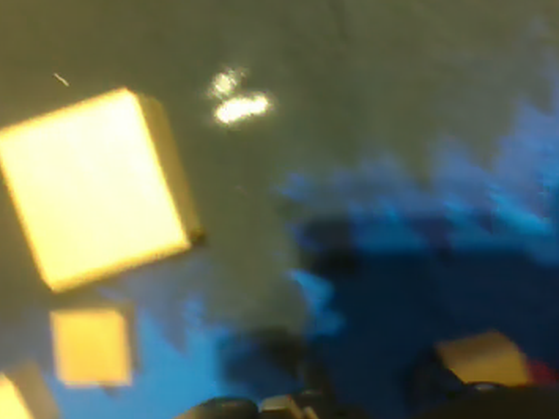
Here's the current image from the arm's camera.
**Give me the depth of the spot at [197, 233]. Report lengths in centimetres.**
33.0 centimetres

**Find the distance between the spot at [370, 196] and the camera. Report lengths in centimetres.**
32.9 centimetres

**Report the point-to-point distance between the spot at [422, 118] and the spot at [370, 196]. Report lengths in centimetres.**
4.2 centimetres

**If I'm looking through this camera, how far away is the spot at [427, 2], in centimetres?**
32.3 centimetres

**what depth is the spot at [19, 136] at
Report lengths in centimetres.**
26.9 centimetres

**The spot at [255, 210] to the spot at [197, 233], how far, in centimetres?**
2.9 centimetres

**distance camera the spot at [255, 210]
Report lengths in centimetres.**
33.0 centimetres

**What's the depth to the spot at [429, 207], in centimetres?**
33.0 centimetres

